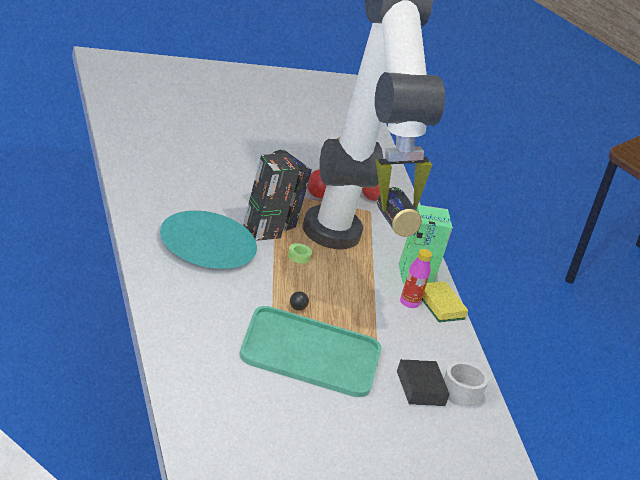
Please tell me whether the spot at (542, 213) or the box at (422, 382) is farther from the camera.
the spot at (542, 213)

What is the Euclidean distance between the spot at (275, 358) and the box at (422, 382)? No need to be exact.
roughly 1 foot

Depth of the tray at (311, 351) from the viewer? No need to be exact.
roughly 14 feet

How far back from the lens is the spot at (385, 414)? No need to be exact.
roughly 14 feet

